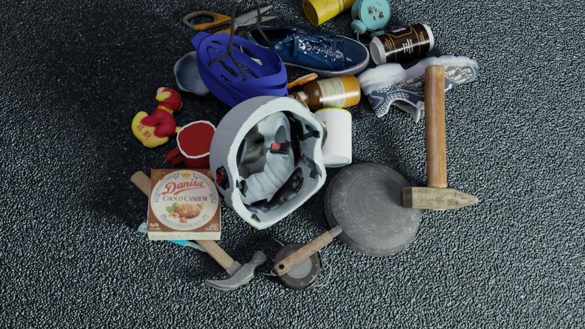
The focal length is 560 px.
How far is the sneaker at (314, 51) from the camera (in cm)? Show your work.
Opposite edges: (242, 35), (369, 60)
Physical size across the line of sight ≈ 28.6 cm
Apparent size = √((369 - 242)² + (60 - 35)²) = 129 px
Distance from the camera = focal length · physical size / apparent size = 560 · 28.6 / 129 = 124.2 cm
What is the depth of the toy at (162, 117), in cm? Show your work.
Opposite edges: (180, 95), (140, 142)
Physical size across the line of sight ≈ 13.3 cm
Apparent size = √((180 - 140)² + (142 - 95)²) = 62 px
Distance from the camera = focal length · physical size / apparent size = 560 · 13.3 / 62 = 120.1 cm
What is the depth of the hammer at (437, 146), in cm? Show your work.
Opposite edges: (427, 67), (461, 207)
Physical size across the line of sight ≈ 29.5 cm
Apparent size = √((461 - 427)² + (207 - 67)²) = 144 px
Distance from the camera = focal length · physical size / apparent size = 560 · 29.5 / 144 = 114.7 cm
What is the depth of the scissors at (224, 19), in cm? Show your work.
Opposite edges: (184, 24), (277, 16)
Physical size across the line of sight ≈ 22.0 cm
Apparent size = √((277 - 184)² + (24 - 16)²) = 93 px
Distance from the camera = focal length · physical size / apparent size = 560 · 22.0 / 93 = 132.5 cm
